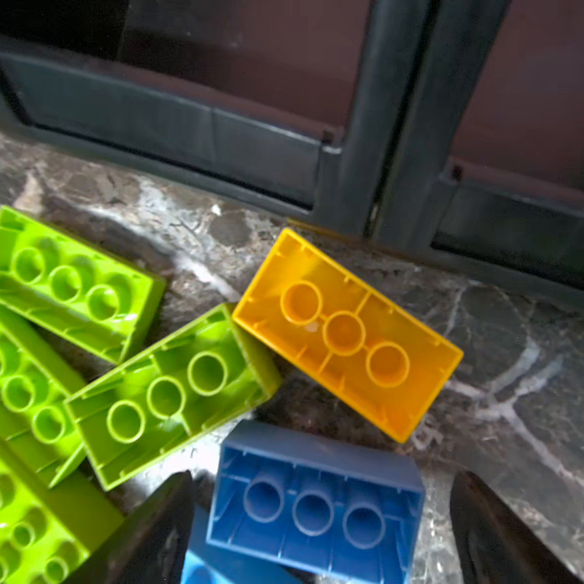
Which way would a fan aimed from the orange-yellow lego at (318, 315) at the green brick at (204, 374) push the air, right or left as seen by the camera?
left
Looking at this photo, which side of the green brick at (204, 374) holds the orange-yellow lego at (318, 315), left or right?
right
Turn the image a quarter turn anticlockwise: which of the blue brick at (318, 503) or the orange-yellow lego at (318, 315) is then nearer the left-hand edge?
the orange-yellow lego
